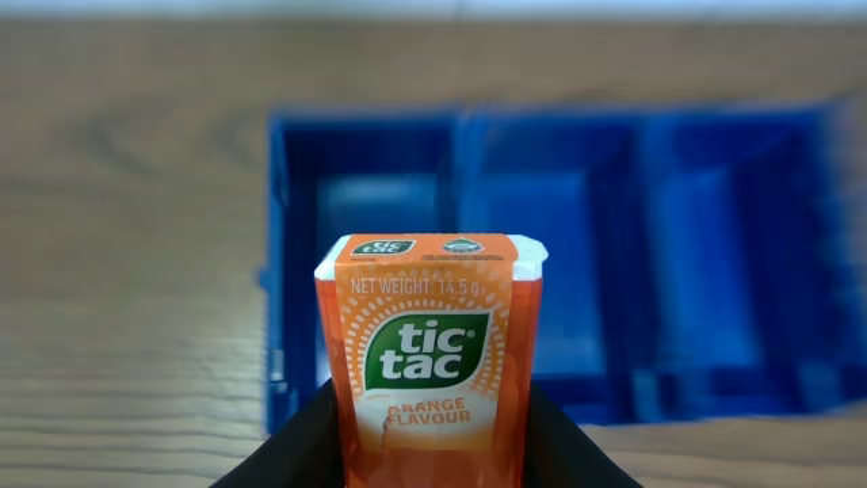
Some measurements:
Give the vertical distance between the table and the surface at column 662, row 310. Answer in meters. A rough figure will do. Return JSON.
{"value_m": 0.08}
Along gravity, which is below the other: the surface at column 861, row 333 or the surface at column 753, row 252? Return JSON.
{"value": "surface at column 753, row 252"}
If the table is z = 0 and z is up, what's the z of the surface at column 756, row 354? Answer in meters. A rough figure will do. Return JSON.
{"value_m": 0.02}
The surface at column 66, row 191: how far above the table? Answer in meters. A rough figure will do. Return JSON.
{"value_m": 0.00}
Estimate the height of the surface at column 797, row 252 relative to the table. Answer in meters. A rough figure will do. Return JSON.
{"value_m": 0.07}
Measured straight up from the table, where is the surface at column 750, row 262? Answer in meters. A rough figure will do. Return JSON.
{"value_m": 0.03}
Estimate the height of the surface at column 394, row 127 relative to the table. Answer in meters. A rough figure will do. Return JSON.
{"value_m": 0.07}
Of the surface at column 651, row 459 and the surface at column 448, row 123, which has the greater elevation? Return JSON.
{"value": "surface at column 448, row 123"}
